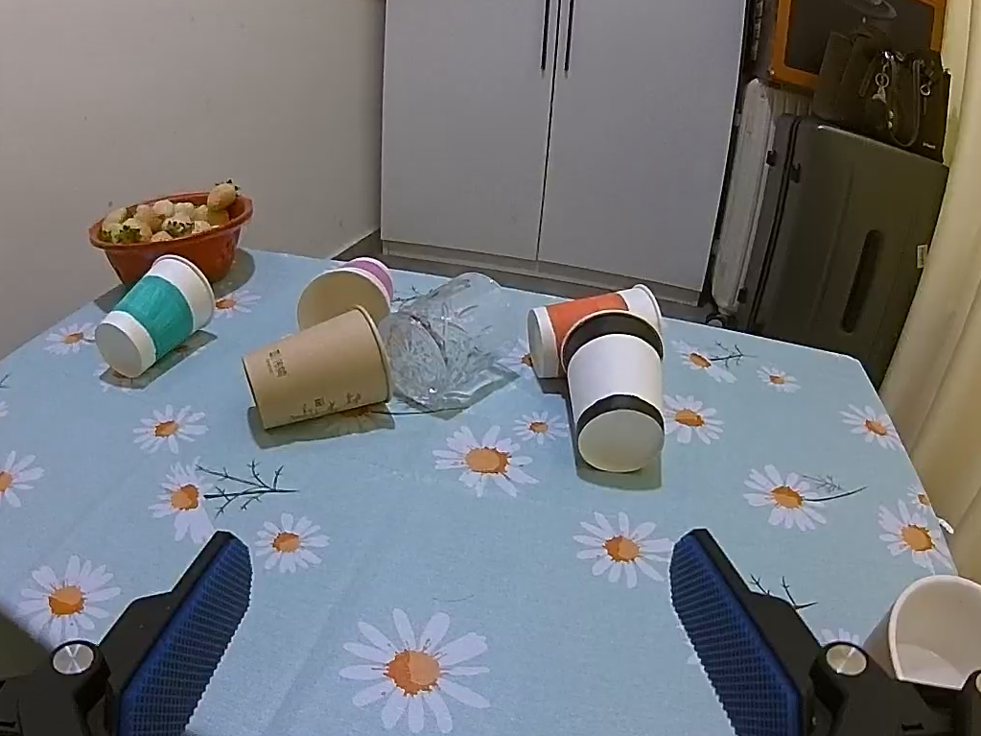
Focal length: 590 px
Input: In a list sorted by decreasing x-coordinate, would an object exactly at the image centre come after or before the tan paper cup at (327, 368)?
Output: before
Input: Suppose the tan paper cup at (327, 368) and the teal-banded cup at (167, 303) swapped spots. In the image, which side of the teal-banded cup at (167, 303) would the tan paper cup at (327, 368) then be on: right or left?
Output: left
